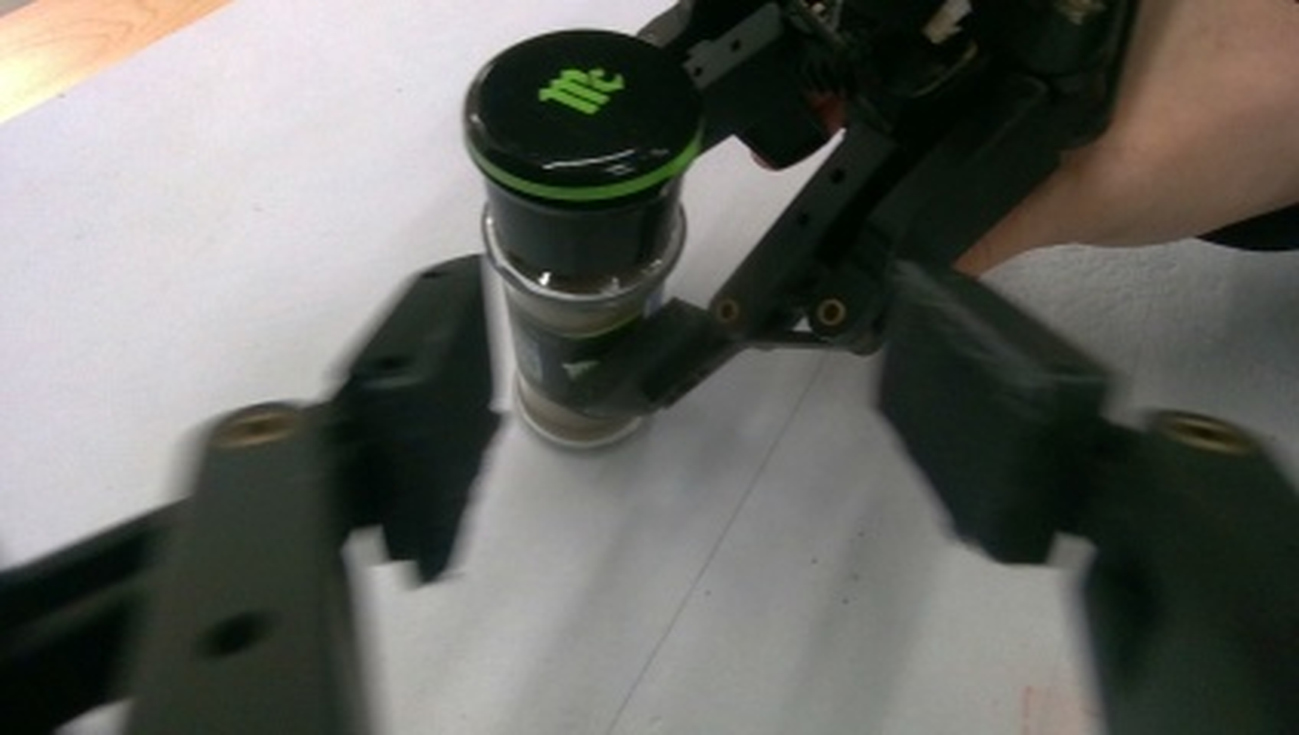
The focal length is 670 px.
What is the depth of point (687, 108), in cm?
11.3
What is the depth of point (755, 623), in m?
0.17
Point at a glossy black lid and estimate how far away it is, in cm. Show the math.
Location: (583, 108)
Endpoints: (467, 116), (700, 116)
Span in pixels = 700 - 467 = 233 px
Real span ≈ 3.9 cm
Distance = focal length * real span / span in pixels = 670 * 3.9 / 233 = 11.2 cm
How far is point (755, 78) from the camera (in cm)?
14.8
